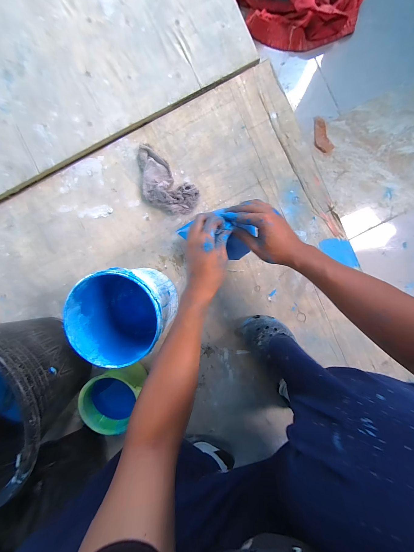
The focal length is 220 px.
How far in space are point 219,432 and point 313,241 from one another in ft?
1.883

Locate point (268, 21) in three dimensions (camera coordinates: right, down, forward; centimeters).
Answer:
(15.4, -63.9, 54.1)

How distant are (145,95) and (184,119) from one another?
0.100m

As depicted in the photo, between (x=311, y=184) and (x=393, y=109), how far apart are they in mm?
339

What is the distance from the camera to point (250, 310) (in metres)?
0.562

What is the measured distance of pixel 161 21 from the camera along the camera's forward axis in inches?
19.55

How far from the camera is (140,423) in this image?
29.6 centimetres

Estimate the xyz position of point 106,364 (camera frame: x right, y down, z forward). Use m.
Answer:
(-0.186, 0.165, 0.401)

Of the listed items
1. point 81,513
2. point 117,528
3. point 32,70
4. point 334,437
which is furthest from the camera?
point 32,70

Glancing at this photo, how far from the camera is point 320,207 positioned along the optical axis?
1.734 feet

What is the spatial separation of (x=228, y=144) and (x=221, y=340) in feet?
1.626

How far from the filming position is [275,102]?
1.681 ft

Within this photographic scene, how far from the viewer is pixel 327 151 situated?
59.2cm

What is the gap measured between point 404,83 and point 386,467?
0.862 metres

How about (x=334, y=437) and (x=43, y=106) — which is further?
(x=43, y=106)

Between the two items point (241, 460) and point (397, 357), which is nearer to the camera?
point (397, 357)

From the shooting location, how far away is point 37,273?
573 millimetres

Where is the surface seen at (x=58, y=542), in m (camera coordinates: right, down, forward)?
(-0.175, 0.315, 0.256)

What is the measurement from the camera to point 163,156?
53.3 centimetres

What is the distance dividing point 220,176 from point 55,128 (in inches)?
16.35

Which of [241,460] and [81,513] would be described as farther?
[241,460]

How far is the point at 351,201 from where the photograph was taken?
60.5 cm

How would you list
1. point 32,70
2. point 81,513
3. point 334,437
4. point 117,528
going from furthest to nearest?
point 32,70, point 81,513, point 117,528, point 334,437
